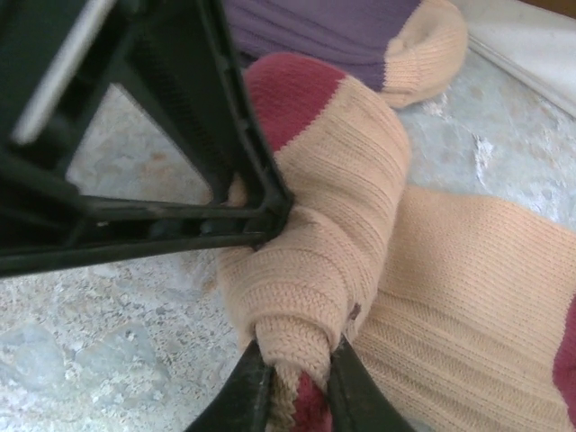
* **the beige roll at (315, 261) depth:** 0.085 m.
* **point (333, 40) distance to camera:** 0.158 m.
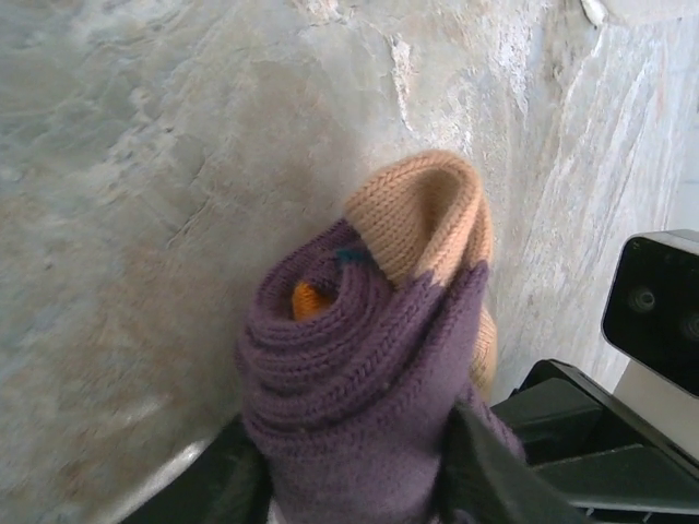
* **the purple sock roll at (362, 372) depth:** 0.069 m.
* **point (113, 222) distance to camera:** 0.076 m.
